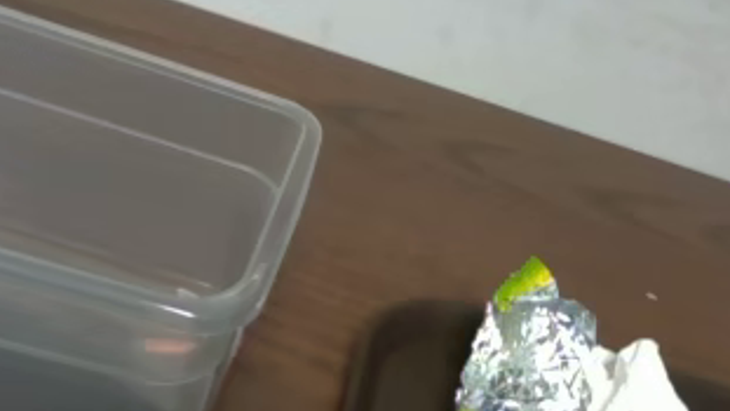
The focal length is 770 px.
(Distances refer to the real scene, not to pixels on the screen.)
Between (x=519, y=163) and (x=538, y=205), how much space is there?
0.175 feet

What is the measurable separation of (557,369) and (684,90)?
357 mm

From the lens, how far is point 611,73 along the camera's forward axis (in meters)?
0.588

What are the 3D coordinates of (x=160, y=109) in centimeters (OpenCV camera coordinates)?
(-8.0, -3.8, 30.6)

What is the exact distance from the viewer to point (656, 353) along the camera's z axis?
0.320 metres

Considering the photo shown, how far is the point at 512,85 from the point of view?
603mm

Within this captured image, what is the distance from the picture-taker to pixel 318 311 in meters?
0.360

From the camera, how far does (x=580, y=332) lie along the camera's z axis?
1.084 feet

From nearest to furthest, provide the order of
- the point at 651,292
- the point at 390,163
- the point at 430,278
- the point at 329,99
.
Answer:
the point at 430,278, the point at 651,292, the point at 390,163, the point at 329,99

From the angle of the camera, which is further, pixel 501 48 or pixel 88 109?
pixel 501 48

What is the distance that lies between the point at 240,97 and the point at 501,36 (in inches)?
13.21

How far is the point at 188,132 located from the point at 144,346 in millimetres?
112

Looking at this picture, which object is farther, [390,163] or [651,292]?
[390,163]

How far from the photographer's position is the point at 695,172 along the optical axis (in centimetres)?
61.7

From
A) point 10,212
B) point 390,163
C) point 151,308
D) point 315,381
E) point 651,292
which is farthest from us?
point 390,163

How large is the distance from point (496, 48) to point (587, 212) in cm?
15.7

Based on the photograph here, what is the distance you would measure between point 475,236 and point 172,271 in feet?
0.597

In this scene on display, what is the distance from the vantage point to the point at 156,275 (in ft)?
1.156

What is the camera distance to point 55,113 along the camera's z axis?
1.024 ft

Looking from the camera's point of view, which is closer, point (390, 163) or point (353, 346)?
point (353, 346)

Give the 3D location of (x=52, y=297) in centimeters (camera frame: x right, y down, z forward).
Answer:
(-8.5, 2.5, 21.3)

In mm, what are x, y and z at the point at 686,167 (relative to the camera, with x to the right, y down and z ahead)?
(269, -31, 620)

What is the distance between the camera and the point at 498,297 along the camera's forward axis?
1.101ft
